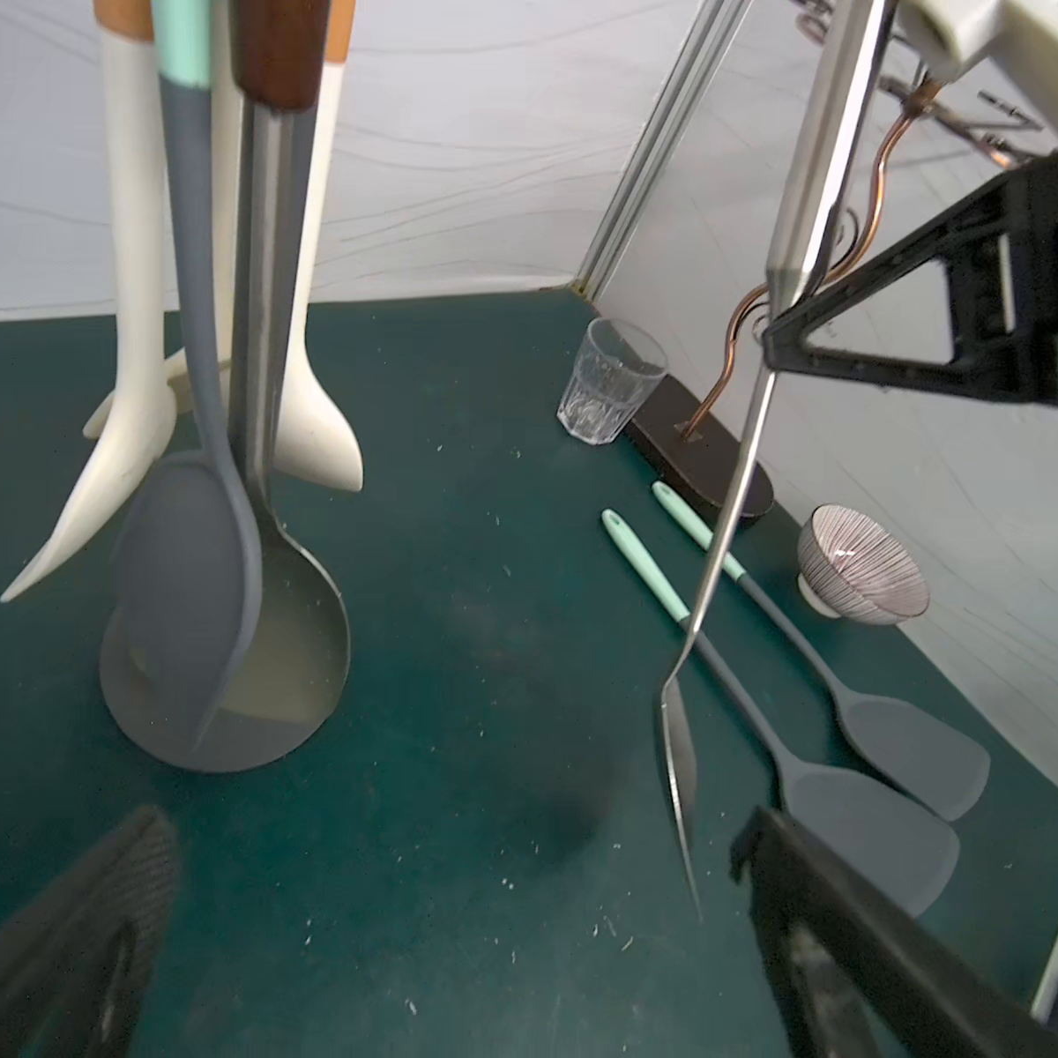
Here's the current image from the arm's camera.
<question>Find the depth of the ribbed bowl.</question>
<answer>54.4 cm</answer>
<question>Quick check: the ribbed bowl wider than 19 cm?</question>
<answer>no</answer>
<question>How much distance separates the camera from the grey spatula located at (x=866, y=821)?</question>
<answer>38.6 cm</answer>
